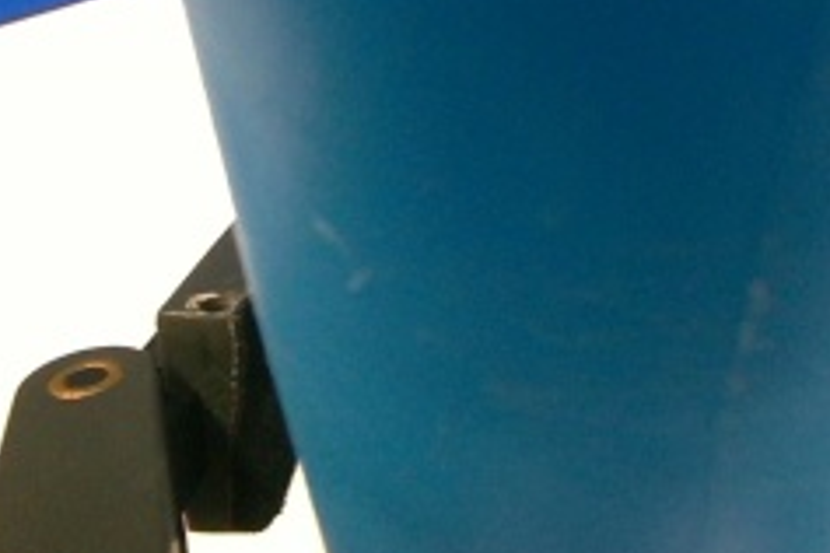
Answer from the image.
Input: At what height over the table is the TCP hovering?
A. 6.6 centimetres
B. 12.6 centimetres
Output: A.
